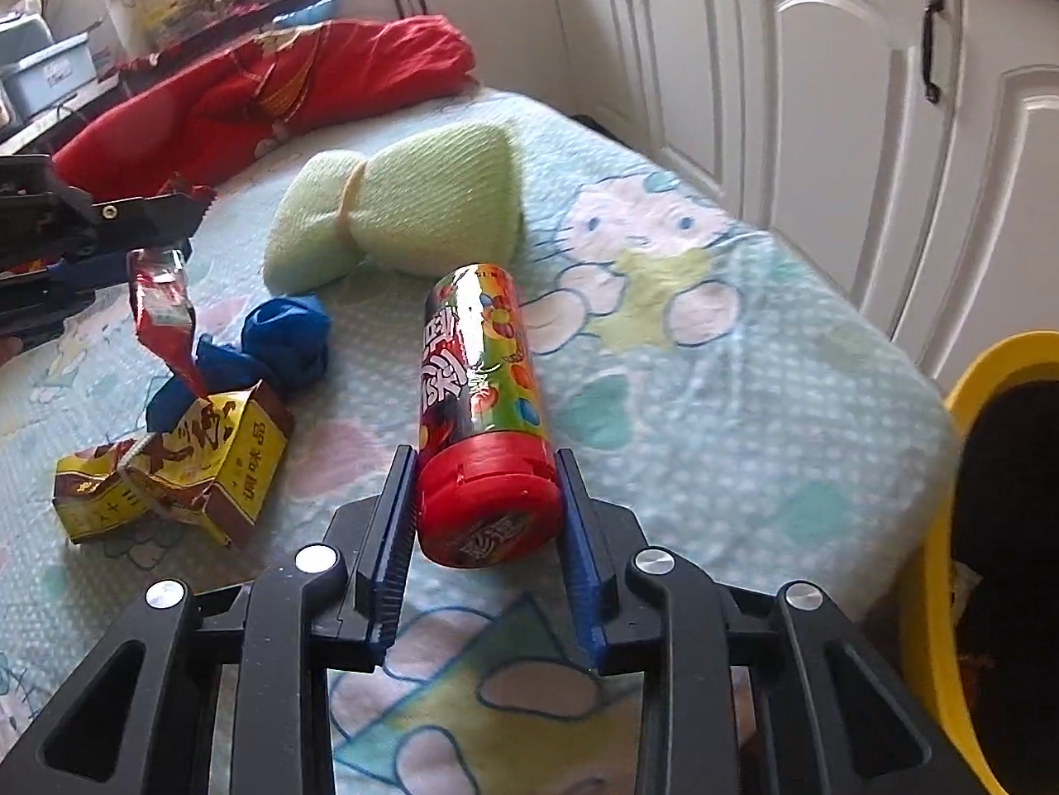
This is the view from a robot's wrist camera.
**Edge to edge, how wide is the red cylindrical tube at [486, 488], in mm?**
28

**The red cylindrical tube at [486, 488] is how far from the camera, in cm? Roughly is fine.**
9

